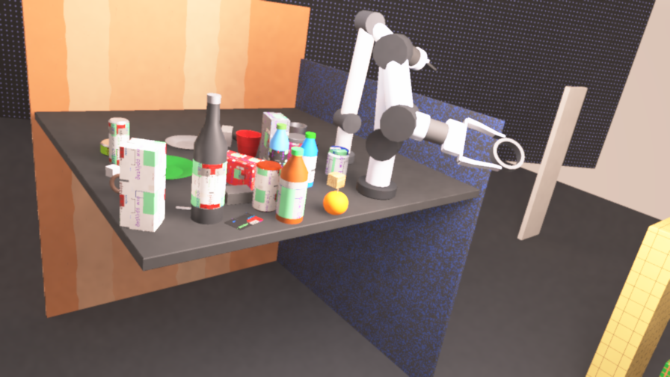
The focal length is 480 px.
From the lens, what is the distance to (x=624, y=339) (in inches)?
74.93

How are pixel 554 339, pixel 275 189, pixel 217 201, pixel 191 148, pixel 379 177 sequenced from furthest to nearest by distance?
pixel 554 339 → pixel 191 148 → pixel 379 177 → pixel 275 189 → pixel 217 201

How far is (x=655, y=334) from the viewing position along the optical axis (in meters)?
2.012

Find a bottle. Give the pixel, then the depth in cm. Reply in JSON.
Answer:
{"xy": [292, 188], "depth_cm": 117.2}

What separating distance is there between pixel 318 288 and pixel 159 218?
151.9cm

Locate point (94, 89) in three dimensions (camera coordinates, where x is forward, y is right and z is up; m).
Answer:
(1.858, -0.928, 0.382)

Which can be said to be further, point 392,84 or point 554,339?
point 554,339

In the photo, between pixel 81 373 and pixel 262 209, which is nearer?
pixel 262 209

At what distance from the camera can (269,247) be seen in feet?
8.969

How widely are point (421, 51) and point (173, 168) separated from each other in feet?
2.982

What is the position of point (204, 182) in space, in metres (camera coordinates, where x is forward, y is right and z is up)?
(1.099, -0.298, 0.013)

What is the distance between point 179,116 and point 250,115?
0.322 m

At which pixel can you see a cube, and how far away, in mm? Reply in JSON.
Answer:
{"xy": [336, 179], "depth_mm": 1475}

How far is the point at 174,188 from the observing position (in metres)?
1.307

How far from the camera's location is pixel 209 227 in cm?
112.5

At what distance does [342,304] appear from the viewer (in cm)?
237.2

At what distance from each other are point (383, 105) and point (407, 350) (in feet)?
3.814

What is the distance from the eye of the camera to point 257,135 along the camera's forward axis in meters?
1.664

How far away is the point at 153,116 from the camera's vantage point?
76.31 inches

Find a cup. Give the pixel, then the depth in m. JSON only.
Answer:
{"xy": [248, 143], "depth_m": 1.604}
